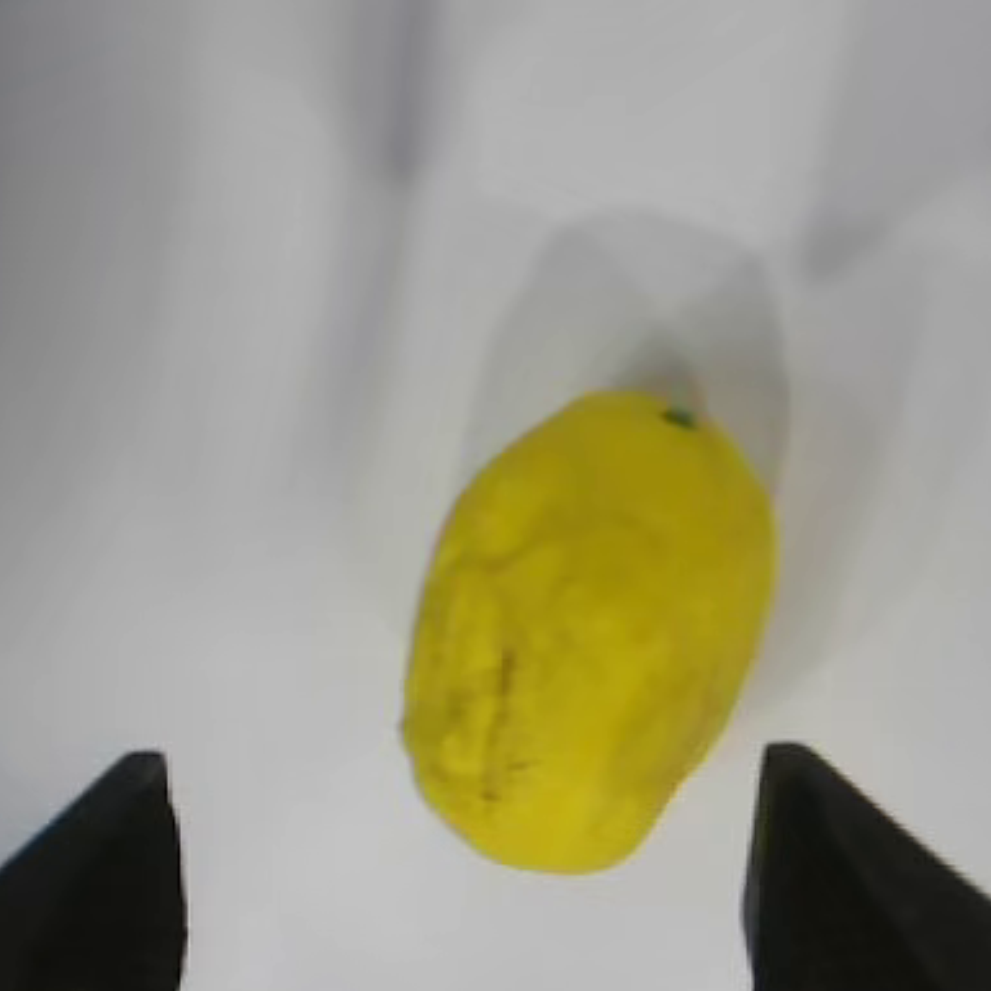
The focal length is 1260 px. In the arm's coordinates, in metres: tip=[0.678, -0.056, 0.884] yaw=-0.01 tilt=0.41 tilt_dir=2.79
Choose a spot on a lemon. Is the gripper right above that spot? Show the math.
Lemon: at (590, 631)
Where the gripper would land: (583, 670)
Gap right in the image ≈ 0.001 m
Gap up in the image ≈ 0.005 m
Image right, in the arm's axes = (cos(yaw), sin(yaw)) = (cos(-0.01), sin(-0.01)) = (1.000, -0.010)
Image up, in the arm's axes = (-sin(yaw), cos(yaw)) = (0.010, 1.000)
Move = gap right · image right + gap up · image up = 0.001 · (1.000, -0.010) + 0.005 · (0.010, 1.000) = (0.001, 0.005) m
New position = tip + move = (0.678, -0.056) + (0.001, 0.005) = (0.679, -0.051) m
Distance to move = √(0.001² + 0.005²) = 0.005 m
Lined up (within 0.02 m)? 0.005 < 0.02, so yes
